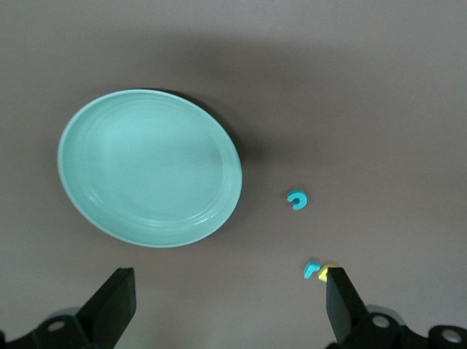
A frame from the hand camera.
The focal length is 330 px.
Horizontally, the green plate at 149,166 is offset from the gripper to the left.
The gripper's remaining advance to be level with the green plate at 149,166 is 21.4 centimeters.
